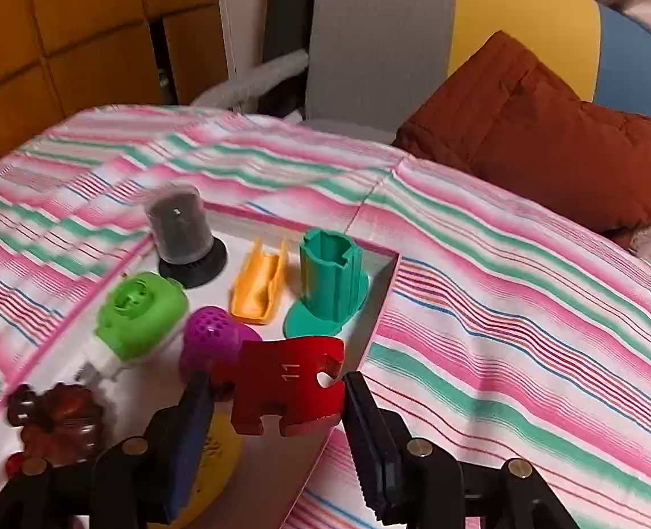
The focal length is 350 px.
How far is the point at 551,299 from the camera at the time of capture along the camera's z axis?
0.254 m

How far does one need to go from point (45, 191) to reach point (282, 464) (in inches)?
17.76

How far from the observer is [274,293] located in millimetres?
226

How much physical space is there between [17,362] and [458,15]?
988mm

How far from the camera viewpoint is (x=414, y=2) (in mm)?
666

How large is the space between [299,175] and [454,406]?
0.264 meters

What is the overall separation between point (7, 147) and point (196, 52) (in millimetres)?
766

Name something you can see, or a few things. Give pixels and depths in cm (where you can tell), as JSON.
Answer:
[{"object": "purple cone", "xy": [209, 341], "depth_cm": 17.3}, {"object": "striped cloth", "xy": [533, 287], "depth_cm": 26.2}, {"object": "dark capped jar", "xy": [180, 230], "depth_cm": 22.6}, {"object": "orange clip", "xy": [257, 279], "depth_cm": 23.8}, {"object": "tray", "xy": [377, 281]}, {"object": "teal holder", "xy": [327, 281], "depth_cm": 20.1}]

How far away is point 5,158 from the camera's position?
19.12 inches

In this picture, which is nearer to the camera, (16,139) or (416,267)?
(416,267)

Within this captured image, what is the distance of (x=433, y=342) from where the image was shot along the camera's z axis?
22.3 centimetres

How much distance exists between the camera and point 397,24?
71.5 cm

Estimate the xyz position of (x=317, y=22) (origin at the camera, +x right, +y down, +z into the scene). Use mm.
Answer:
(3, -662, 793)

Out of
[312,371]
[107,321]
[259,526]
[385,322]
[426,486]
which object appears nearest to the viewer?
[426,486]

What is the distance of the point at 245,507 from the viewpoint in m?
0.143

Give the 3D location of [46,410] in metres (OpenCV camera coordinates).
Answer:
(-0.149, 0.078, 0.132)

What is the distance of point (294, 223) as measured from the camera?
26.0 cm

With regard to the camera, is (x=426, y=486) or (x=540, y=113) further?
(x=540, y=113)
